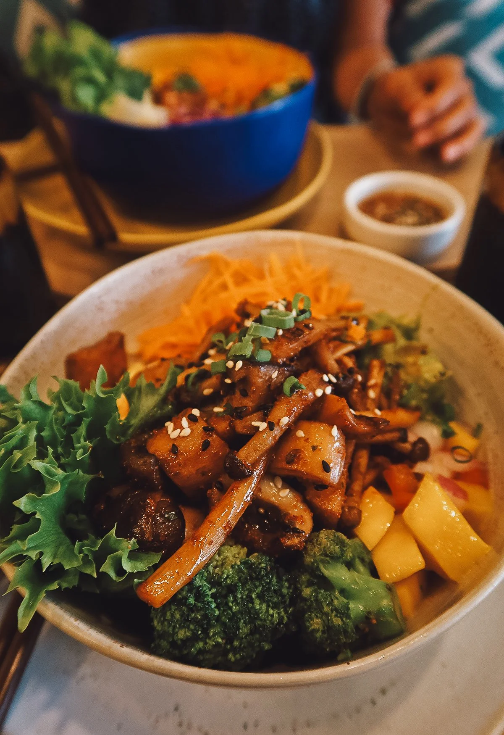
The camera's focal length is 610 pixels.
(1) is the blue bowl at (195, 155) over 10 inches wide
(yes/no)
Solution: No
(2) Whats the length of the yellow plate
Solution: 8.6 inches
